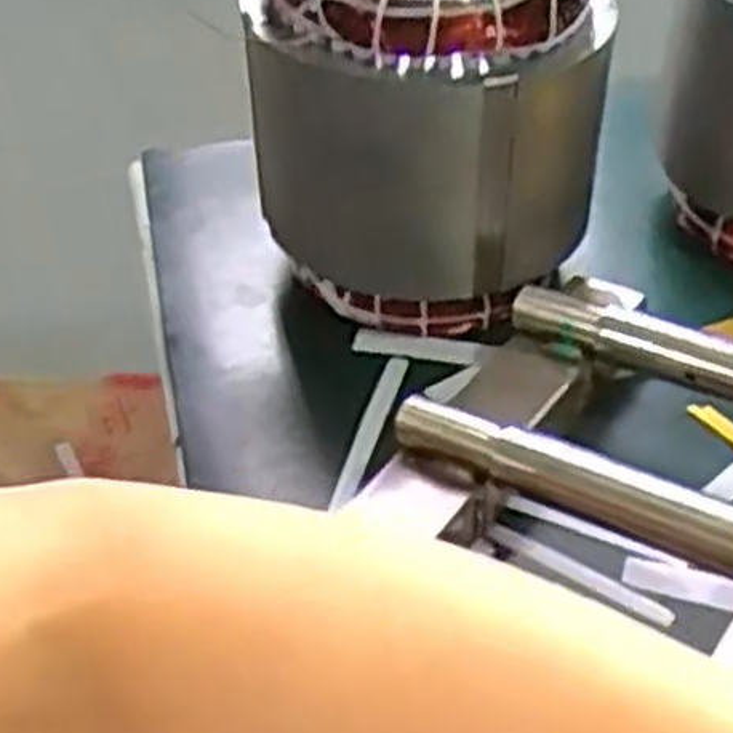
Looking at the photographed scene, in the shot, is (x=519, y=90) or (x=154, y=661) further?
(x=519, y=90)

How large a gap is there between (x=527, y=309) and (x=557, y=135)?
0.073m

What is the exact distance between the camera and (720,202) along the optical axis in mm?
575

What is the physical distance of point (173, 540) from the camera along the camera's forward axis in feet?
0.719

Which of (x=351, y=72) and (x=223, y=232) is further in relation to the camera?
(x=223, y=232)

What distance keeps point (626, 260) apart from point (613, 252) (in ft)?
0.037

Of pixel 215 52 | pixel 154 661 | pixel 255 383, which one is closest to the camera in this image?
pixel 154 661

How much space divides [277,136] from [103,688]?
0.337 metres

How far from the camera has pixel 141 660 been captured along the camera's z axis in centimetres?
20.4

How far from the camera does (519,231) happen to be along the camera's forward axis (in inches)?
20.58

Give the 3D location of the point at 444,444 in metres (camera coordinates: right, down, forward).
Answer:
(0.029, 0.029, 0.430)

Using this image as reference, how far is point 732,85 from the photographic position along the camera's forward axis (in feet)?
1.806

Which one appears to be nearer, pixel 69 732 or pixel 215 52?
pixel 69 732

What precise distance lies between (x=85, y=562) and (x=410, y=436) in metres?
0.230

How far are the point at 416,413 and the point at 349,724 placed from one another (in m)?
0.239

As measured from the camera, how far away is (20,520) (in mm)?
233

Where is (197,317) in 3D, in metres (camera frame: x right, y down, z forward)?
(-0.078, -0.022, 0.560)

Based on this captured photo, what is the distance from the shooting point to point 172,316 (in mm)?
556

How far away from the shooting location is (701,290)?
603 mm

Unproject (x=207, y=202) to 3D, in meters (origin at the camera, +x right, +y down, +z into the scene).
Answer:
(-0.086, -0.089, 0.663)

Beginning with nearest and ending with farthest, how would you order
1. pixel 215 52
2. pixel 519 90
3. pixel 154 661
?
pixel 154 661
pixel 519 90
pixel 215 52

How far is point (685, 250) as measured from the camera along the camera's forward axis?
2.002 feet

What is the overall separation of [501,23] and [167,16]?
181 mm
